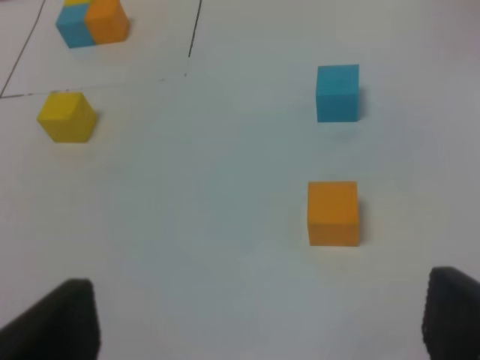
Prompt: Are the gripper and the blue cube at x=337, y=91 aligned to within 4.3 centimeters? Format: JSON
Response: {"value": false}

Prompt: Left of the end effector or right of it, where's the yellow cube at x=68, y=115? Format: JSON
Response: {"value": "left"}

Prompt: how far till the fingertips are even with the blue cube at x=337, y=91
Give it in centimeters. Format: JSON
Response: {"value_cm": 33.5}

Prompt: What is the remaining forward travel for the fingers to reach the yellow cube at x=68, y=115 in centimeters? Format: JSON
Response: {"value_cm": 37.9}

Prompt: Determine if the orange cube at x=334, y=214 is positioned left of the end effector. Format: JSON
Response: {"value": false}

Prompt: If the end effector travels 16 centimeters straight along where it's pointed, does it stop short of the orange cube at x=334, y=214? Format: JSON
Response: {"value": true}

